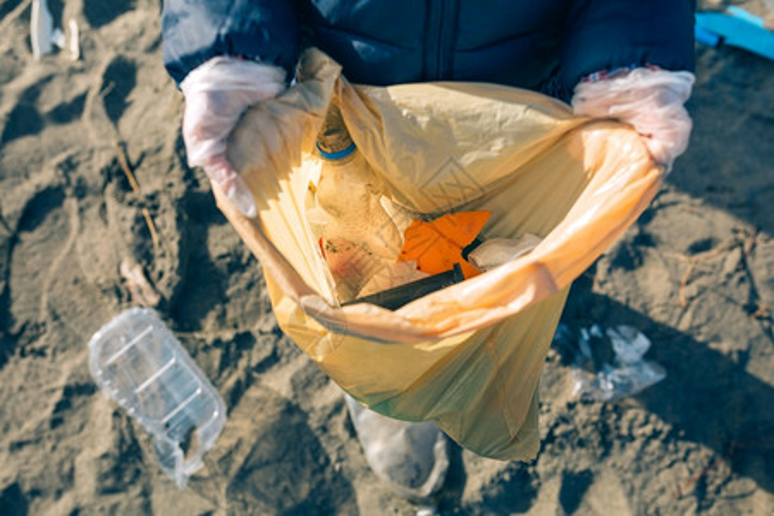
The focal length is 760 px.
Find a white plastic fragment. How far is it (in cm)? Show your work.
Location: (614, 372)
Edge pixels: (556, 341), (664, 375)
Apparent size = sqrt((664 - 556)^2 + (375 - 341)^2) = 113 px
Physical size: about 14.1 cm
Distance = focal length * physical size / apparent size = 760 * 14.1 / 113 = 94.8 cm
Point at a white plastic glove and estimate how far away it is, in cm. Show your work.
Location: (222, 114)
Edge pixels: (226, 196), (231, 57)
Apparent size = sqrt((231 - 226)^2 + (196 - 57)^2) = 139 px
Physical size: about 11.3 cm
Distance = focal length * physical size / apparent size = 760 * 11.3 / 139 = 61.8 cm
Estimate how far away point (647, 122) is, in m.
0.628
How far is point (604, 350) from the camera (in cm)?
95.0
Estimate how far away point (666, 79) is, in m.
0.619
